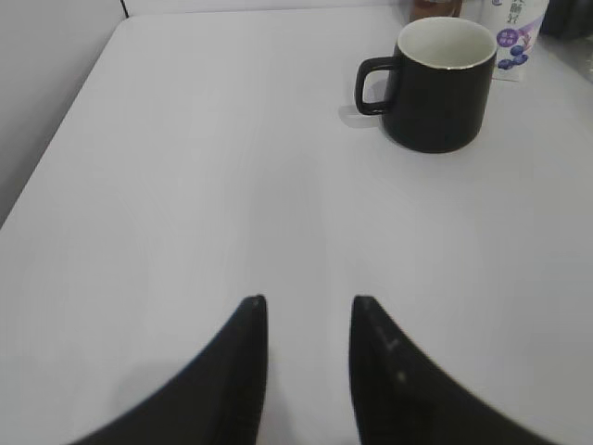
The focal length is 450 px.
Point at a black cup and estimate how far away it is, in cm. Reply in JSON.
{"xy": [429, 82], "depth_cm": 36.2}
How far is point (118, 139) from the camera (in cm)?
44.1
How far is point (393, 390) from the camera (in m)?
0.076
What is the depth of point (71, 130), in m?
0.452
